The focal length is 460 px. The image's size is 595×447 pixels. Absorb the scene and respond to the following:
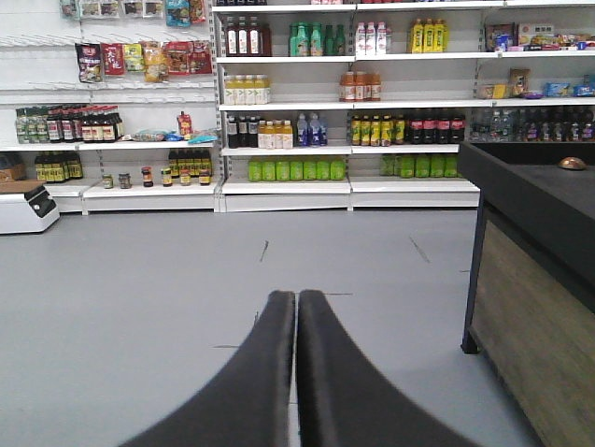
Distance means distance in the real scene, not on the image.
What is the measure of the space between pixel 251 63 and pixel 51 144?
1457 millimetres

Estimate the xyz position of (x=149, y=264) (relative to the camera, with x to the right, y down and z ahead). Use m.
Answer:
(-0.766, 0.211, 2.409)

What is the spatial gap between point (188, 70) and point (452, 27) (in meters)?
1.83

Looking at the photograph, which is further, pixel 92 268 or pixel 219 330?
pixel 92 268

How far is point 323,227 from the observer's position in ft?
9.46

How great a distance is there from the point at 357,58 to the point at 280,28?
2.039 feet

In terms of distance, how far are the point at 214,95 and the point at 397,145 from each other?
4.422 feet

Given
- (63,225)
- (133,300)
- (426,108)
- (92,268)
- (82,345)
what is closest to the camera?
(82,345)

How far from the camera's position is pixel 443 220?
2.99 m

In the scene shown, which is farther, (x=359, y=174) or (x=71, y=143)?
(x=359, y=174)

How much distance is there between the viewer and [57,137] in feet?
10.36

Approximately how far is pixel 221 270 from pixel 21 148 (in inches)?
72.52

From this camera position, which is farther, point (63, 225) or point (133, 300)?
point (63, 225)

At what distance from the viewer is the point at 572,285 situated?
1007 millimetres

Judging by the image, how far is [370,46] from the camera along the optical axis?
2949mm

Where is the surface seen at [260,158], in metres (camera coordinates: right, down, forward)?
(-0.270, -0.465, 3.285)

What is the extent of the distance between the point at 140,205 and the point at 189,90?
2.923 ft

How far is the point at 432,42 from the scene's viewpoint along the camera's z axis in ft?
9.62

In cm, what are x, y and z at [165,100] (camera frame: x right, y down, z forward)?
(-94.6, -88.3, 329.9)

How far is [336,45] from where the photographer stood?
10.238ft

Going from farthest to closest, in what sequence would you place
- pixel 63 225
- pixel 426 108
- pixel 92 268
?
pixel 426 108 > pixel 63 225 > pixel 92 268

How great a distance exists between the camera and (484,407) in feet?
4.69

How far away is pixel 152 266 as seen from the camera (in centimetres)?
237.2
